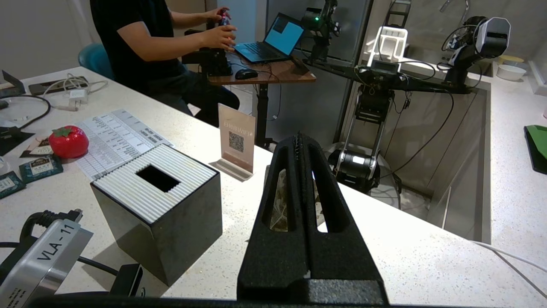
Can you tell me which is farther away, the spot at pixel (x=65, y=52) or the spot at pixel (x=383, y=156)?
The spot at pixel (x=65, y=52).
how far apart the spot at pixel (x=33, y=19) and the spot at pixel (x=58, y=18)
Spell it out.
Twenty-five centimetres.
Given the spot at pixel (x=55, y=118) and the spot at pixel (x=58, y=18), return the one closer to the camera.
The spot at pixel (x=55, y=118).
Please determine how far apart the spot at pixel (x=418, y=44) and the spot at pixel (x=55, y=118) are. Spell it out.
One hundred eighty-nine centimetres.
What's the distance from my viewpoint to the spot at pixel (x=33, y=19)? Spell it out.
One hundred seventy-one centimetres.
Give the 3D distance separating the spot at pixel (x=383, y=156) and the spot at pixel (x=457, y=291). Spell it out.
One hundred forty-three centimetres.
Which is closest to the camera between the spot at pixel (x=457, y=291) and the spot at pixel (x=418, y=44)?
The spot at pixel (x=457, y=291).
